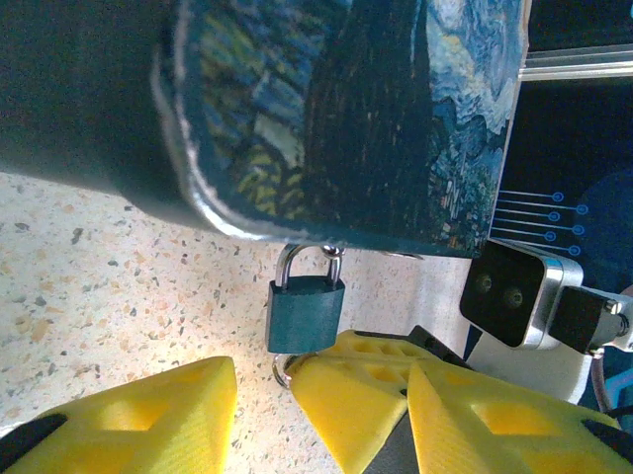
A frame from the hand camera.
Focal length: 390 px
- lateral offset of the padlock from the gripper fingers? A rough figure will do.
- 6 mm left
- fingertips to the padlock, forward component along the approach axis only? A rough figure will do.
- about 30 mm
